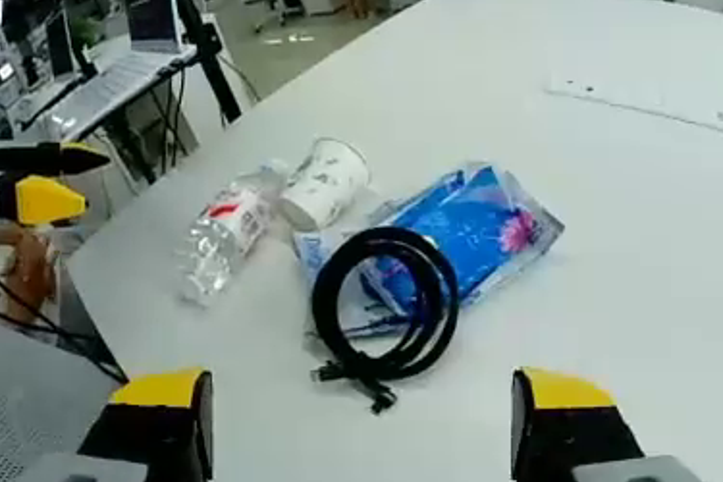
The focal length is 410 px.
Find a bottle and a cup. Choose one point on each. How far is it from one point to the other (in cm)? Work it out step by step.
Bottle: at (230, 224), depth ≈ 37.3 cm
Cup: at (334, 174), depth ≈ 38.2 cm
Gap across the image ≈ 10.9 cm
Depth gap = 38.2 − 37.3 = 0.9 cm
Distance = √(gap across the image² + depth gap²) = √(10.9² + 0.9²) = 10.9 cm
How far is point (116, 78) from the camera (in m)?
0.624
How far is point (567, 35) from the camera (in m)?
0.636
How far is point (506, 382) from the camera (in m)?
0.239
